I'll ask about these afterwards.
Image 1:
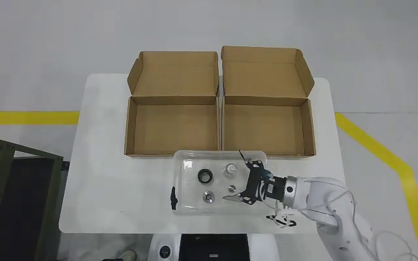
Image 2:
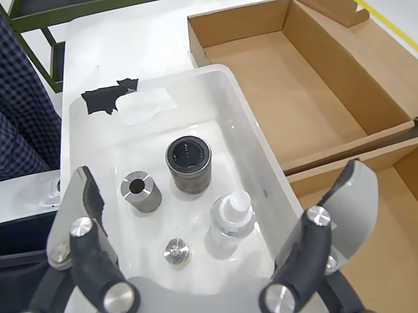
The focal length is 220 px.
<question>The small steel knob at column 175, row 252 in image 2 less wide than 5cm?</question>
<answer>Yep.</answer>
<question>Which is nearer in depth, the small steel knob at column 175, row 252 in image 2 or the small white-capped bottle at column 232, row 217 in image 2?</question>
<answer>small white-capped bottle</answer>
